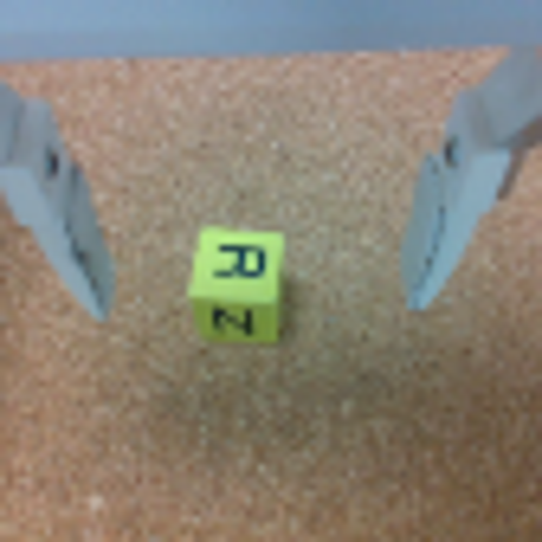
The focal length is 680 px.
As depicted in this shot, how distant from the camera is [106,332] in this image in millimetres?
295

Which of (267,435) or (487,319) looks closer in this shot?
(267,435)

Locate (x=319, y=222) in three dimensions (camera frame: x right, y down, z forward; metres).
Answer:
(0.020, -0.024, 0.324)

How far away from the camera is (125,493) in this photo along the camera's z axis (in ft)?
0.843

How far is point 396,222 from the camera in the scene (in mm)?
323

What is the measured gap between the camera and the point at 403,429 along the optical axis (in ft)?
0.876

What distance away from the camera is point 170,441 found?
0.267 m

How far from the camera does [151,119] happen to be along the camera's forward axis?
1.199ft

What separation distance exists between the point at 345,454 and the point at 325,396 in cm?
2.5

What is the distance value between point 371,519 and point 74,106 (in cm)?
26.3

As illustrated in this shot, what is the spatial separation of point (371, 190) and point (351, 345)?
8.7cm

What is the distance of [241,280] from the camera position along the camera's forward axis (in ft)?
0.875

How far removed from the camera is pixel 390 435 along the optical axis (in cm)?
26.6

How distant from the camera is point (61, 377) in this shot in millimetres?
284

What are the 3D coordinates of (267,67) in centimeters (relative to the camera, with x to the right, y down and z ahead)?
(-0.6, -11.6, 38.6)

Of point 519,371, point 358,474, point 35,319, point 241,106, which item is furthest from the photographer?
point 241,106

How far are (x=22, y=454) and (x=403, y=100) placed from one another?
0.837 feet

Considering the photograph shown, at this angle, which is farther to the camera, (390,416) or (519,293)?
(519,293)

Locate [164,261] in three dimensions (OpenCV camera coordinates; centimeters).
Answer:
(-5.2, -0.5, 31.4)

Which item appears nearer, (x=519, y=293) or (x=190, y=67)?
(x=519, y=293)

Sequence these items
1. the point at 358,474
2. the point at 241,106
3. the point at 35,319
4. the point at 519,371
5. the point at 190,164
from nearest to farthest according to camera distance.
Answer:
the point at 358,474
the point at 519,371
the point at 35,319
the point at 190,164
the point at 241,106

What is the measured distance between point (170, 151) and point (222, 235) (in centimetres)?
9.4

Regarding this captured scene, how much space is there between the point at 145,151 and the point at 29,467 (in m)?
0.166
